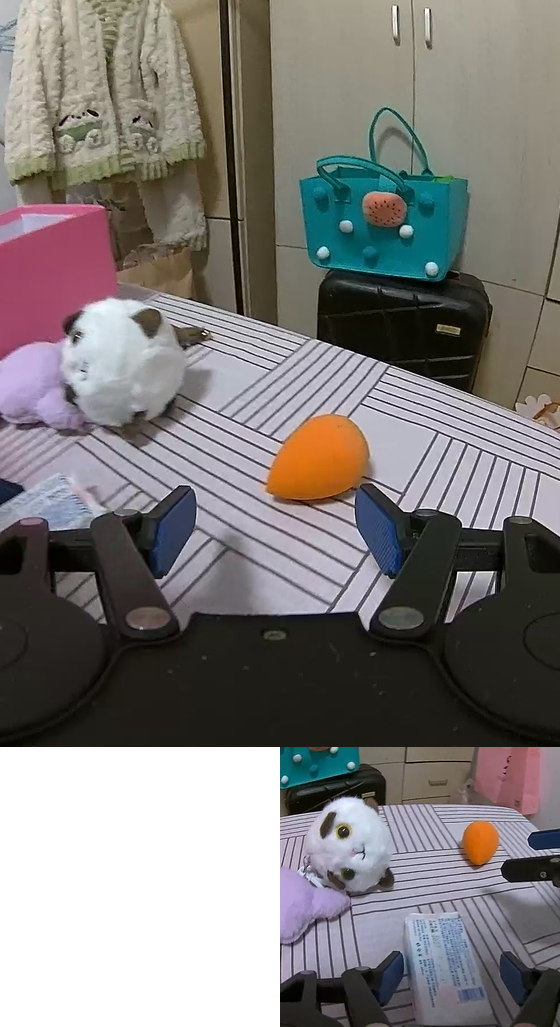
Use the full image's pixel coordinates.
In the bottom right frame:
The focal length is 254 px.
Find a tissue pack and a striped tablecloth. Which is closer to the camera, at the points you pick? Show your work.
Tissue pack: at (444, 965), depth ≈ 14.9 cm
Striped tablecloth: at (514, 925), depth ≈ 21.1 cm
Depths: 14.9 < 21.1
Closer to the camera: tissue pack
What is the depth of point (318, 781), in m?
0.670
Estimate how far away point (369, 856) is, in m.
0.174
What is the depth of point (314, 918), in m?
0.164
